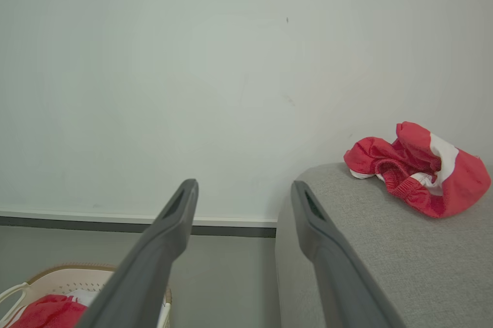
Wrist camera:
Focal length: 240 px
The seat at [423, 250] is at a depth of 0.258 meters.
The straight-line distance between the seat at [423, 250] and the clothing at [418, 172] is 0.119 meters.
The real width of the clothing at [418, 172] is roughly 0.094 meters.
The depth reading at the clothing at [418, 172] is 0.327 meters.
